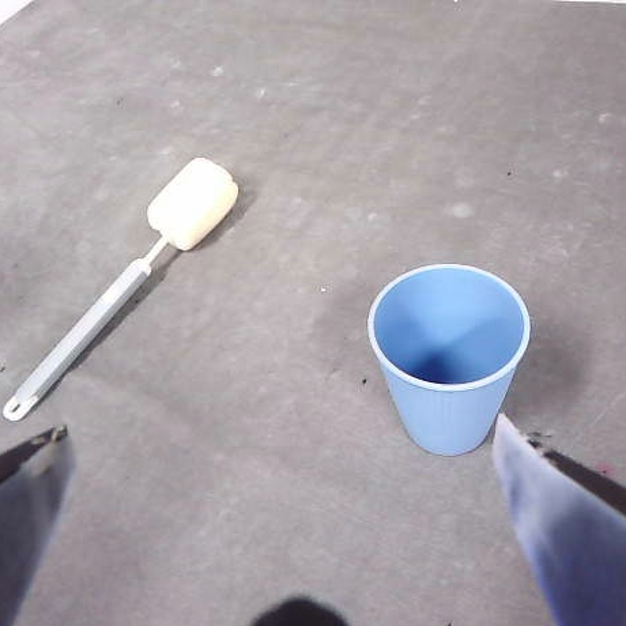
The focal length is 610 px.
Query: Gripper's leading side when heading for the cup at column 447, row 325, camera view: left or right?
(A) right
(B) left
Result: (A)
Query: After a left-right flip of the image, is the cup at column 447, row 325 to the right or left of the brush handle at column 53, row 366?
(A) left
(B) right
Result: (A)
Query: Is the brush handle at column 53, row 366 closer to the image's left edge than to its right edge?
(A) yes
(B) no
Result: (A)
